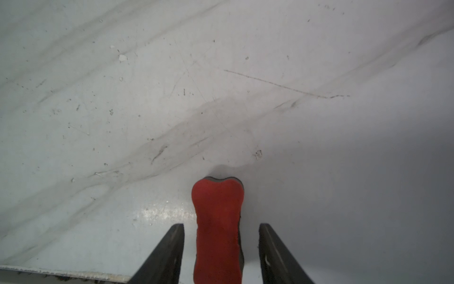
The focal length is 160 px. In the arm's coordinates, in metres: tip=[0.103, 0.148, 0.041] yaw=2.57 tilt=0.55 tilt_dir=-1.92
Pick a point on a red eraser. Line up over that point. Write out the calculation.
Red eraser: pixel (217, 221)
Where the gripper would land: (224, 224)
Error right in the picture ≈ -0.005 m
Error up in the picture ≈ 0.002 m
Picture right, in the arm's axes = (cos(yaw), sin(yaw)) = (cos(2.57), sin(2.57)) = (-0.841, 0.541)
Picture up, in the arm's axes = (-sin(yaw), cos(yaw)) = (-0.541, -0.841)
Move = error right × picture right + error up × picture up = -0.005 × (-0.841, 0.541) + 0.002 × (-0.541, -0.841) = (0.003, -0.004) m
New position = tip + move = (0.103, 0.148) + (0.003, -0.004) = (0.106, 0.144) m
Distance to move = √(0.003² + (-0.004)²) = 0.005 m
Lined up already (within 0.02 m)? 0.005 < 0.02, so yes
